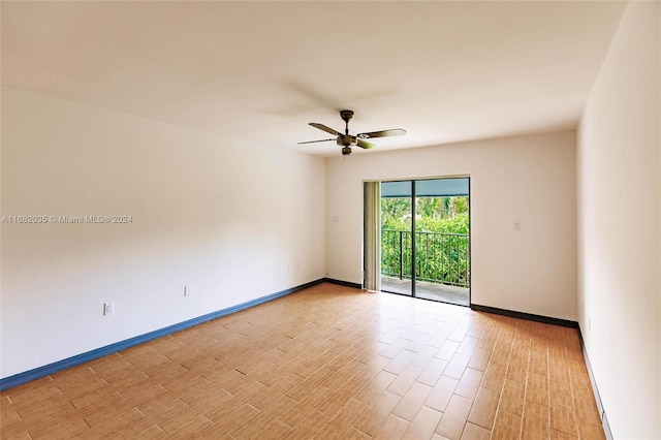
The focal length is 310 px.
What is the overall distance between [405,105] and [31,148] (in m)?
3.31

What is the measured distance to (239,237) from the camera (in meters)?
4.49

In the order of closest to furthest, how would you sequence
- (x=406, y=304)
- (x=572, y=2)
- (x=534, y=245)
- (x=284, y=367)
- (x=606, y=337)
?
(x=572, y=2) < (x=606, y=337) < (x=284, y=367) < (x=534, y=245) < (x=406, y=304)

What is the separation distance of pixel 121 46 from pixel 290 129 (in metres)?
2.09

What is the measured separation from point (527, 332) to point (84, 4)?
4.77 metres

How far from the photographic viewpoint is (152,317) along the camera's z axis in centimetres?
354

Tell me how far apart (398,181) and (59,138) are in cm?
436

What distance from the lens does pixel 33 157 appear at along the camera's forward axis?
2.69 meters

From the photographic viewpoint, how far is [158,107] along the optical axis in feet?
10.1

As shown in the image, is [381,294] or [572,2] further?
[381,294]

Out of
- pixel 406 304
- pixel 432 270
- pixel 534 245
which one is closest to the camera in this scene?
pixel 534 245

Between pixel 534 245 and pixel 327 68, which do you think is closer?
pixel 327 68

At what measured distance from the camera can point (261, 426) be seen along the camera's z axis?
2125 mm

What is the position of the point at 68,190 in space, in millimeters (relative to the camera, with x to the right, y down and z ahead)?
(-2427, -273, 2900)

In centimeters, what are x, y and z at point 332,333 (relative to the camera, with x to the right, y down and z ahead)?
(2, 133, 369)

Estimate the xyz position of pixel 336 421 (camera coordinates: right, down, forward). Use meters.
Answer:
(0.04, 1.40, 2.16)

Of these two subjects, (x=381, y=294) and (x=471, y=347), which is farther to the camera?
(x=381, y=294)

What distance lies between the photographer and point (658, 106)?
3.83 feet

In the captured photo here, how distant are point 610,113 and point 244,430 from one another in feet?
10.2

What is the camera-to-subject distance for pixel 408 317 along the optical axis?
13.8 ft

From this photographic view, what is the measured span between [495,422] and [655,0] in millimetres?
2421

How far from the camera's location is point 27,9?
5.09 feet

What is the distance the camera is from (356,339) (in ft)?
11.5
